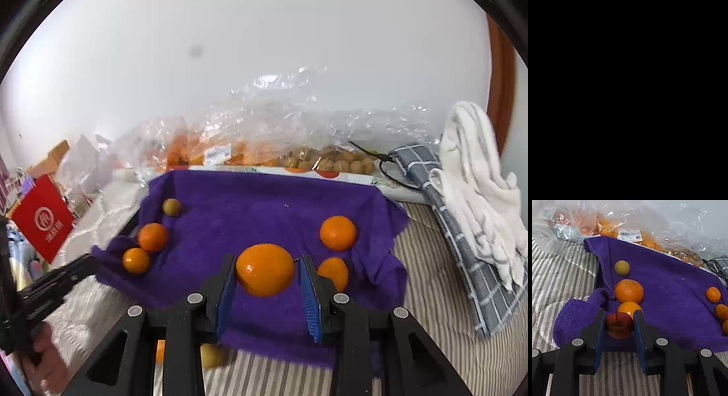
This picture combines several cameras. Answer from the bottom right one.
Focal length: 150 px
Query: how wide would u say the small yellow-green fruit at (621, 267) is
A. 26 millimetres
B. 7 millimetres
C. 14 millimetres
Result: A
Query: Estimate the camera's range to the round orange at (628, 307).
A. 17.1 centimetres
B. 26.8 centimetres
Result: A
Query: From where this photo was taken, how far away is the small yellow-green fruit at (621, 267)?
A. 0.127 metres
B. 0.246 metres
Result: B
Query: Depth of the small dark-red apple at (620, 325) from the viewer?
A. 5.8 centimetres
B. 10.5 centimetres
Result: B
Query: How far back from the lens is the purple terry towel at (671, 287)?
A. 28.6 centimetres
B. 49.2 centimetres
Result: A
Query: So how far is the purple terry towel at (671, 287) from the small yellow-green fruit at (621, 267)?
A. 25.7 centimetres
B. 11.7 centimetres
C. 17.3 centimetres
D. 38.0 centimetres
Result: B
